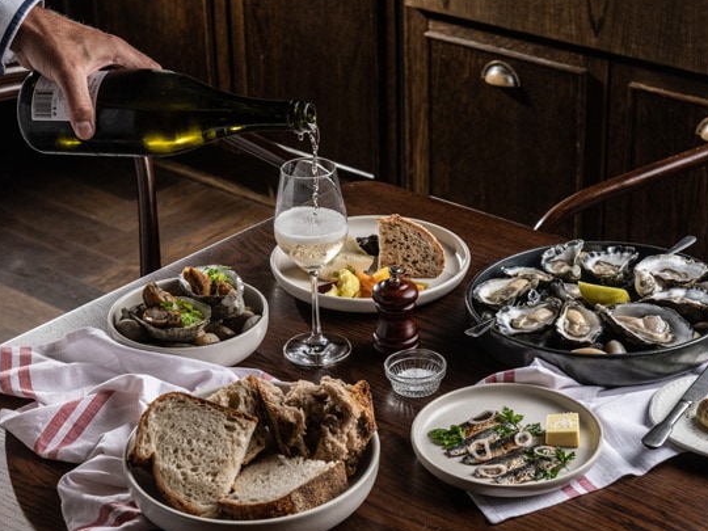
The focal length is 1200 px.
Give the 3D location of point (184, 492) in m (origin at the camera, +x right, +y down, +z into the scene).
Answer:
(-0.17, 0.23, 1.20)

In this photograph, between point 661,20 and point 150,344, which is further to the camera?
point 661,20

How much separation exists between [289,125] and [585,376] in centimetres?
52

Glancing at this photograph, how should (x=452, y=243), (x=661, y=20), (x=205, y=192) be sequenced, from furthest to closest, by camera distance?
(x=205, y=192), (x=661, y=20), (x=452, y=243)

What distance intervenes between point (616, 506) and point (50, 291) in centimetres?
262

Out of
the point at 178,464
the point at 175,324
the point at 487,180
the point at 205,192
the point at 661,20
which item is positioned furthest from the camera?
the point at 205,192

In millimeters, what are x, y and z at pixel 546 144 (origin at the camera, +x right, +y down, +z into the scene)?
(480, -302, 3013)

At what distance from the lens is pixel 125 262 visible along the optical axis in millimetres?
3737

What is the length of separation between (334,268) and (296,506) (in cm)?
62

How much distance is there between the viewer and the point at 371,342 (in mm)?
1578

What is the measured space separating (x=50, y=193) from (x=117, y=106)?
2689 millimetres

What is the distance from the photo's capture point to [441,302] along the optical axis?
5.54ft

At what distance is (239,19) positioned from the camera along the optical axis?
3776 mm

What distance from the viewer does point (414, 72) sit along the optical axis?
10.7ft

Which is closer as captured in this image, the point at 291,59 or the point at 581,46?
the point at 581,46

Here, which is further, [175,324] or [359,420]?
[175,324]

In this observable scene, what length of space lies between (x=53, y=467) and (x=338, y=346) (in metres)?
0.40

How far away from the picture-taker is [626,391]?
1439 mm

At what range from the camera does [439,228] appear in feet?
6.05

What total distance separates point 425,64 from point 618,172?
632mm

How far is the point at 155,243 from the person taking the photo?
7.00 ft

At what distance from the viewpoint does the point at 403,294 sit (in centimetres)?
153

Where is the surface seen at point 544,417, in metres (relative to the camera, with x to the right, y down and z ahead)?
(0.22, 0.18, 1.38)
